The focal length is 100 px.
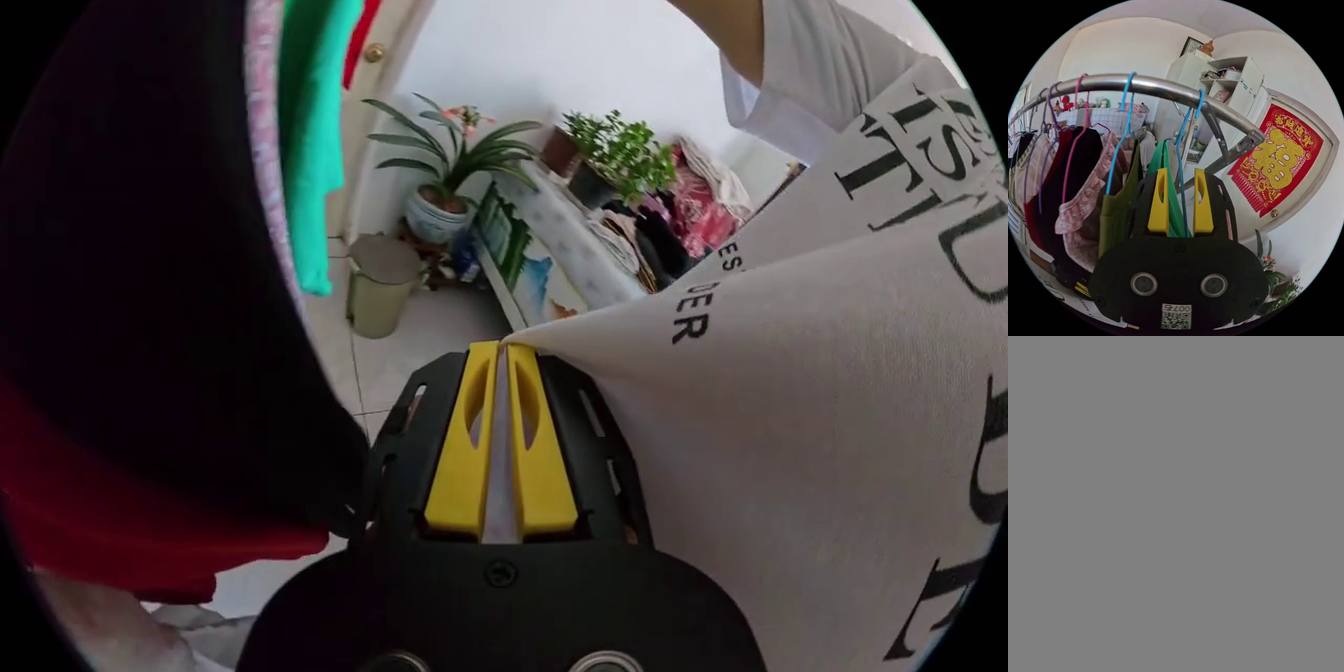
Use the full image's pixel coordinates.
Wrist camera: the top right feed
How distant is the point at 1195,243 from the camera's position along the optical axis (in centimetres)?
4.5

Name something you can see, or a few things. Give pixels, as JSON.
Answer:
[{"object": "blue hanger", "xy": [1182, 182]}, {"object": "olive garment", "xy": [1118, 206]}, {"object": "rail", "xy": [1148, 85]}, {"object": "bright green short sleeve", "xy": [1164, 164]}]

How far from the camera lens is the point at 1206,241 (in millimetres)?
45
